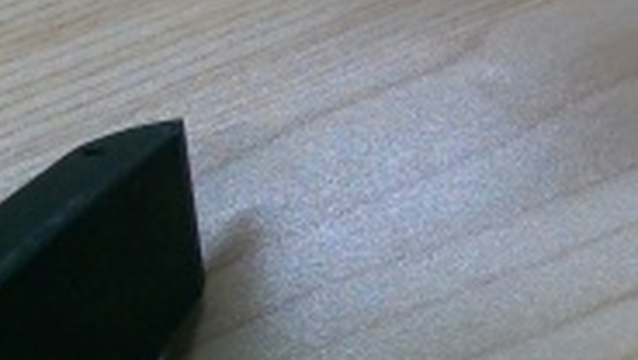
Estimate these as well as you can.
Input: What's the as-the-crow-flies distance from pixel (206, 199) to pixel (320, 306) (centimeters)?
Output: 3
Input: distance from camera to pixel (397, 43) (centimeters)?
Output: 14
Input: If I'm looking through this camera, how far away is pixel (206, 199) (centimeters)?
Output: 14
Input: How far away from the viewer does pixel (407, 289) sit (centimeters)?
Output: 12
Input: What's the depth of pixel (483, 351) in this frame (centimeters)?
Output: 12
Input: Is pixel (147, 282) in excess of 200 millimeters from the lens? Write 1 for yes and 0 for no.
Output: 0
